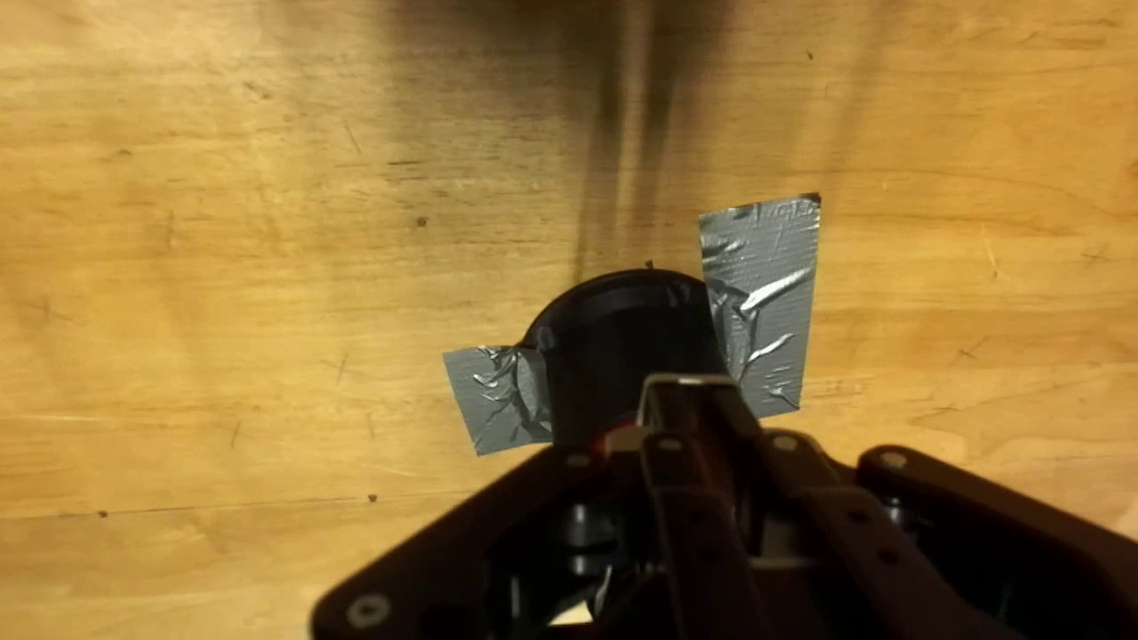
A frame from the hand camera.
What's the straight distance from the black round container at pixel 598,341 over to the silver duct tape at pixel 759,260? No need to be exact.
8 centimeters
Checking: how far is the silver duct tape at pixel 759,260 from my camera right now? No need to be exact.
27 centimeters
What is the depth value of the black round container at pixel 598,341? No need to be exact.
26 centimeters
